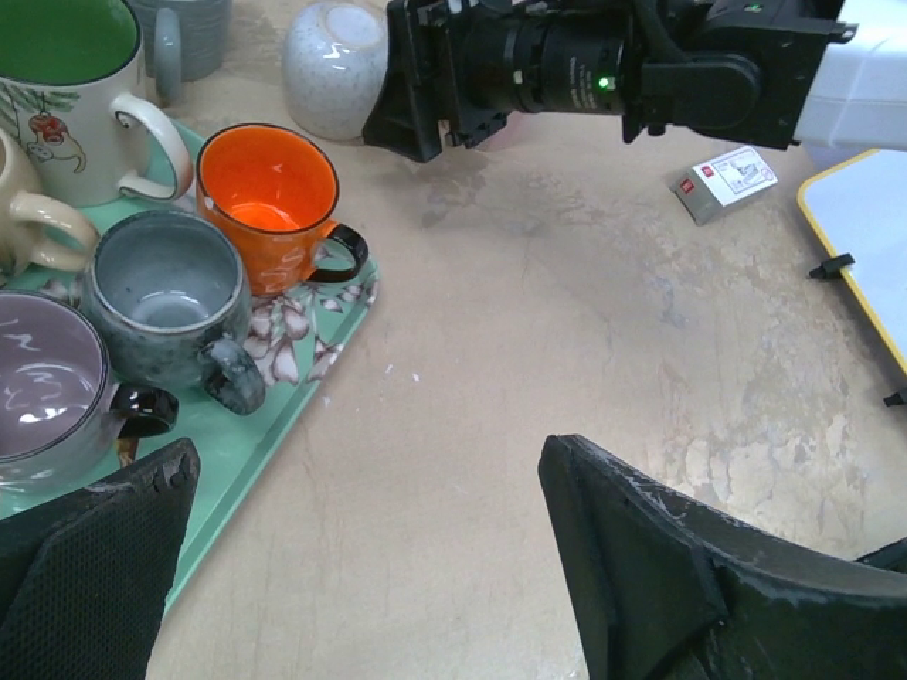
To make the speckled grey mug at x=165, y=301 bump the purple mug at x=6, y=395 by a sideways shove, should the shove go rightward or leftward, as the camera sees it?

leftward

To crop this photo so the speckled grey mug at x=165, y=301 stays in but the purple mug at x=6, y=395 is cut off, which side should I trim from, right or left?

left

